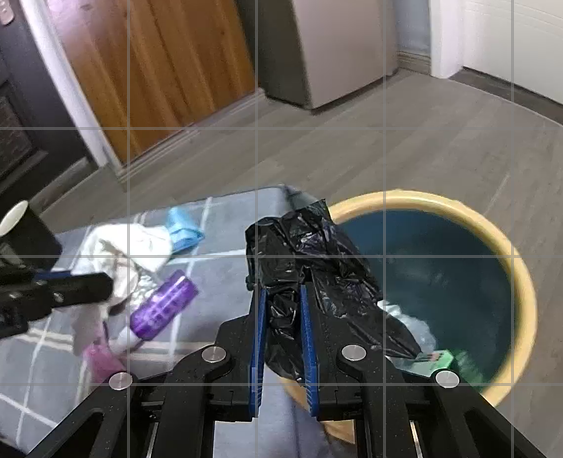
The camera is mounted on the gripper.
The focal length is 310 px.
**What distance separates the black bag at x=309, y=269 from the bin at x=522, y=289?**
21.8 cm

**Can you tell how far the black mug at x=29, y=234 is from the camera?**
37.9 cm

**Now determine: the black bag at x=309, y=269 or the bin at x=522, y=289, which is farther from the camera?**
The bin

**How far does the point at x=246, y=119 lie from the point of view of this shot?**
110.2 cm

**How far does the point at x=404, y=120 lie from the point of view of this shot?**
90.7 cm

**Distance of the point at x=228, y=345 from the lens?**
8.7 cm

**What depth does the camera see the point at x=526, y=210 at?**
56.6 cm

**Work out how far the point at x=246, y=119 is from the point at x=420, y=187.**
70.1 cm

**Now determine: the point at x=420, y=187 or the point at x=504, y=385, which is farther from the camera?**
The point at x=420, y=187

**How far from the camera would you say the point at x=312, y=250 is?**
15.5 cm

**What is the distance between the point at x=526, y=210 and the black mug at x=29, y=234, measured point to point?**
103.2 cm

